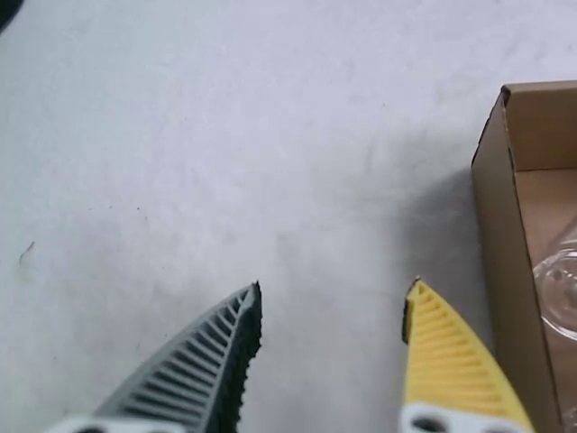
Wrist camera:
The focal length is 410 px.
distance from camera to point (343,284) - 18.3 centimeters
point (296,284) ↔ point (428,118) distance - 11.5 centimeters
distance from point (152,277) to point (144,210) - 3.9 centimeters
